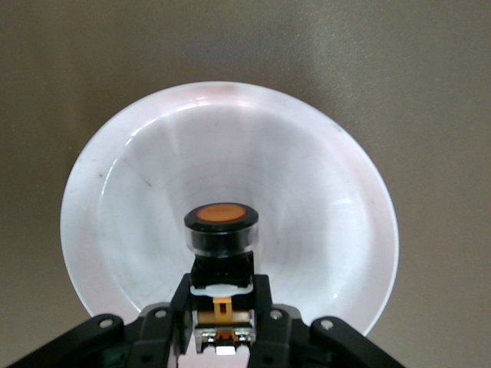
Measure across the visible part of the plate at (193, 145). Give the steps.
True span ≈ 17.6 cm
Edges: (64, 196), (393, 212)
Span in pixels = √((393 − 64)² + (212 − 196)²) = 329 px
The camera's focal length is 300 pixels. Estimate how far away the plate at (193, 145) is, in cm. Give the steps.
Depth = focal length × true span ÷ span in pixels = 300 × 17.6 ÷ 329 = 16.0 cm
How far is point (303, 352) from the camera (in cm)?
10.5
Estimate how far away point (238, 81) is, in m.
0.156
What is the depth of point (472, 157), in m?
0.158
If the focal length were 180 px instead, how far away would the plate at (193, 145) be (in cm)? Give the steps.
Depth = focal length × true span ÷ span in pixels = 180 × 17.6 ÷ 329 = 9.6 cm
